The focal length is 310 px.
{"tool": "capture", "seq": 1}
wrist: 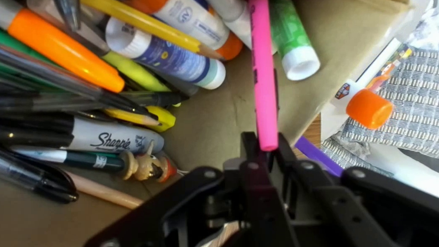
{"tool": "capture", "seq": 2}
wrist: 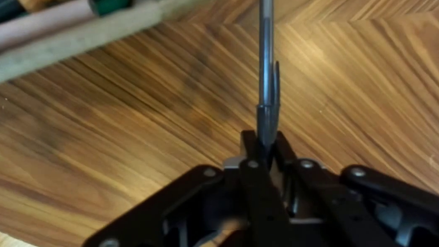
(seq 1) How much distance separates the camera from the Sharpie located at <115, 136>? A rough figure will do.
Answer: 0.18 m
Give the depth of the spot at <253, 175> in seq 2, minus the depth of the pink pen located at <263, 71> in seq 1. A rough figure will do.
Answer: -0.04 m
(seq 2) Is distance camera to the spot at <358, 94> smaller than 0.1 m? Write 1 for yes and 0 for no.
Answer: 0
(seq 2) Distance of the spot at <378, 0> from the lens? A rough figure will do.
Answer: 0.22 m
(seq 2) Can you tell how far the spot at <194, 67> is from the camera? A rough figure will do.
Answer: 0.18 m
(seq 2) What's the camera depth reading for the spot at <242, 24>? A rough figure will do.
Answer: 0.19 m
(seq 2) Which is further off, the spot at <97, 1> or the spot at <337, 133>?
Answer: the spot at <337, 133>
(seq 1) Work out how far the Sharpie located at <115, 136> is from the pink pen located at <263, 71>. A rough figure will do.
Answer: 0.10 m
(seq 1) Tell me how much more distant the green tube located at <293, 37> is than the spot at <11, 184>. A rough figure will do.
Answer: 0.04 m
